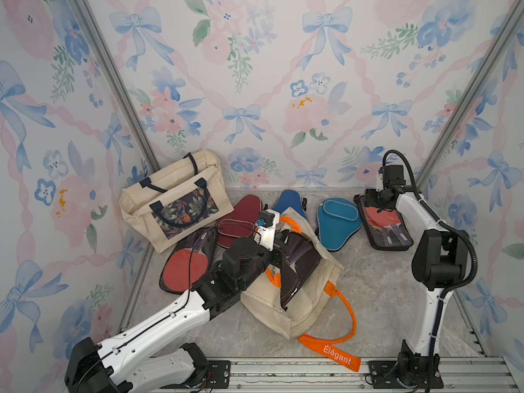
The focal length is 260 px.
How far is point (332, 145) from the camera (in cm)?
108.7
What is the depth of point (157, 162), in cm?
112.8
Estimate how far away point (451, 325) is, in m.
0.851
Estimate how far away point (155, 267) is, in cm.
98.0
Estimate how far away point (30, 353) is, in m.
0.577
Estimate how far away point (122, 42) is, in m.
0.790
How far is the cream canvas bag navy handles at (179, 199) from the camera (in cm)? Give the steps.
Endpoints: (161, 170), (197, 228)
Real size ≈ 26.1 cm
Size in the image = √((197 - 161)² + (228 - 170)²) = 68 px
Depth = focal length × real size / size in the image = 260 × 26.1 / 68 = 99.8 cm
